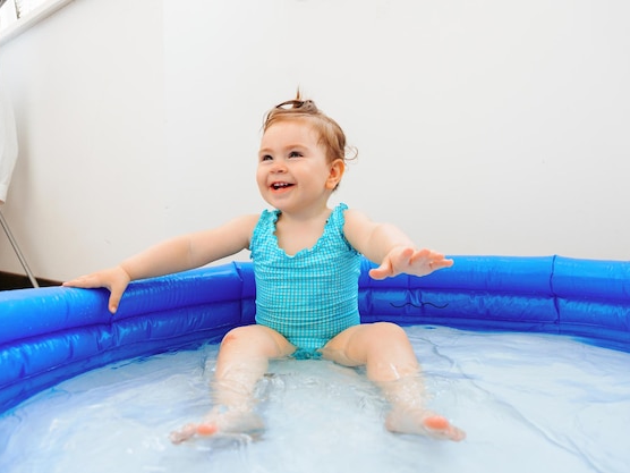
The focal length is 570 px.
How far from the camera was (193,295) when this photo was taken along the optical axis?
1.23 m

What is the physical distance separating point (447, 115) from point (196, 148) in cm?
82

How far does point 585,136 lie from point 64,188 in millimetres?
2049

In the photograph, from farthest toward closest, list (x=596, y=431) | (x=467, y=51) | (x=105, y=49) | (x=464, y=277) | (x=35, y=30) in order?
(x=35, y=30), (x=105, y=49), (x=467, y=51), (x=464, y=277), (x=596, y=431)

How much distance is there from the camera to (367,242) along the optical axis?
1.09m

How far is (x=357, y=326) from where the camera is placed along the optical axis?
44.0 inches

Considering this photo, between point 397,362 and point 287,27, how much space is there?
4.40ft

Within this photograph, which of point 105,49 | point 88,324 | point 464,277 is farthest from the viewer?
point 105,49

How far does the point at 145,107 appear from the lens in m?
1.98

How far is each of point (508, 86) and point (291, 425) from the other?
123 centimetres

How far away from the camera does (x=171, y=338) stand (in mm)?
1222

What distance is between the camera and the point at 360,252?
115 cm

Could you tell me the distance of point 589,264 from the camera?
48.7 inches

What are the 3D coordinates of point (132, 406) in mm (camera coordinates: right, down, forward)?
(-285, 265, 883)

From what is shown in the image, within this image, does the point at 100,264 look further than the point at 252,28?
Yes

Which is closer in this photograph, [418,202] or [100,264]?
[418,202]

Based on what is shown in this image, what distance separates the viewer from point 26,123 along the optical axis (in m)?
2.66

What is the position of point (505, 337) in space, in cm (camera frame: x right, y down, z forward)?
(43, 23, 127)

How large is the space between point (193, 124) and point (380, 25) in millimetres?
689

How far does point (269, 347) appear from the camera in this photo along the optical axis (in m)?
1.03

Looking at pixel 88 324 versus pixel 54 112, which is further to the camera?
pixel 54 112

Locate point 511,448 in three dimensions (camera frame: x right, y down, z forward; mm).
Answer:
(253, 272, 729)

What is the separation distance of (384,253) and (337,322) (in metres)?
0.23
